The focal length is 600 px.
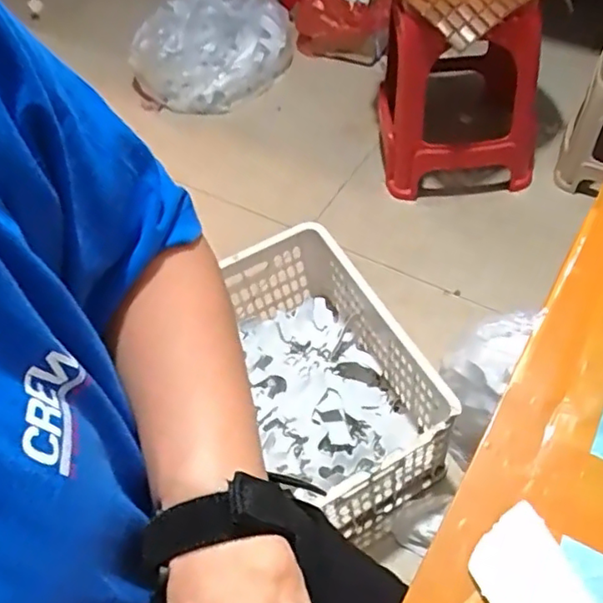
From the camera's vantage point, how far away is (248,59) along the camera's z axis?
1584 millimetres

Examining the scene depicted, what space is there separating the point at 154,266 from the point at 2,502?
14.5cm

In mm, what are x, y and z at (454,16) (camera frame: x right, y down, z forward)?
(267, -492, 1033)

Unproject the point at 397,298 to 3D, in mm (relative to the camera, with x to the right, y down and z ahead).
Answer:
(200, -7, 1230)

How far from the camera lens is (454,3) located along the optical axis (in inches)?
40.40

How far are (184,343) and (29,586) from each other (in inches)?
5.29

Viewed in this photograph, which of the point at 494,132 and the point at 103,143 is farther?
the point at 494,132

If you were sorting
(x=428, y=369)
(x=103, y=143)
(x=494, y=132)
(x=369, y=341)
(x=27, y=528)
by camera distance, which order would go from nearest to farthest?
(x=27, y=528) < (x=103, y=143) < (x=428, y=369) < (x=369, y=341) < (x=494, y=132)

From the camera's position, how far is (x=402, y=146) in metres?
1.280

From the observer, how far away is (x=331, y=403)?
1021mm

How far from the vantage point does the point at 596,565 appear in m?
0.245

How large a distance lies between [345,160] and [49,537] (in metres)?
1.442

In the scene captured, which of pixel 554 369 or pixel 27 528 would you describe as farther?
pixel 554 369

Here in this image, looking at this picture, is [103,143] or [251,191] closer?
[103,143]

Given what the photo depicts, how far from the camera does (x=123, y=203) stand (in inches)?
11.55

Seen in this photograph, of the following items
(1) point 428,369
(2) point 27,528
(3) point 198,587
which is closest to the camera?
(2) point 27,528

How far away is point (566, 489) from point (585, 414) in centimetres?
4.2

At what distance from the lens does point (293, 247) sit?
108.4 centimetres

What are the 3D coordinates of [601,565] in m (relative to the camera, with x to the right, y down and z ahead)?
(0.130, 0.114, 0.244)

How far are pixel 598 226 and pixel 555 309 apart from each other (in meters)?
0.072

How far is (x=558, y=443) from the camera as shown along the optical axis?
0.912 feet

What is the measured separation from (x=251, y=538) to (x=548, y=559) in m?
0.125

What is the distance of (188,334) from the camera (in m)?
0.314
